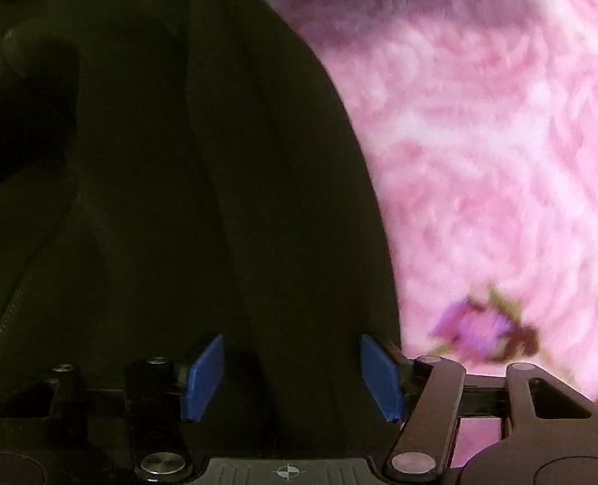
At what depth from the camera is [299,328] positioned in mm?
143

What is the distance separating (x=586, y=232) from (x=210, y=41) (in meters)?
0.20

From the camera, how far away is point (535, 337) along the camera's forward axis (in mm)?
174

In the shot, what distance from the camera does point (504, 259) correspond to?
0.18m

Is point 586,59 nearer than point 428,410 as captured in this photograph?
No

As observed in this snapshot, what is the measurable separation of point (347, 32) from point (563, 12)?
14.9 cm

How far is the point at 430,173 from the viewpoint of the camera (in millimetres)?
200

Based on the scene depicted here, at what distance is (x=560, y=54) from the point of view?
20.2 centimetres

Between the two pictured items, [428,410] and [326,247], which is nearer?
[428,410]

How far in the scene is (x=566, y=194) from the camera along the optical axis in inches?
7.33

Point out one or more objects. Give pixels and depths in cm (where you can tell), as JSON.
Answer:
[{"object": "pink rose-patterned blanket", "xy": [545, 128], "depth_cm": 19.5}, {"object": "black garment", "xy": [128, 141]}]

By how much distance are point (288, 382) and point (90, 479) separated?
0.317 feet

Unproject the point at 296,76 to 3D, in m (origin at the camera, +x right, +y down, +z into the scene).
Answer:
(0.000, -0.062, 0.151)

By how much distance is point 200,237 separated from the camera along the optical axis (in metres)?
0.18

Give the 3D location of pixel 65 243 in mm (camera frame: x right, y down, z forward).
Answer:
(-118, 1, 192)

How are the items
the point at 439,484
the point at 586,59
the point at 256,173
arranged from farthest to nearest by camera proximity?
the point at 586,59
the point at 256,173
the point at 439,484

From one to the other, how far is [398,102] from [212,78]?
10.7 cm

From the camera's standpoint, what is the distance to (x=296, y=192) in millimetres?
147
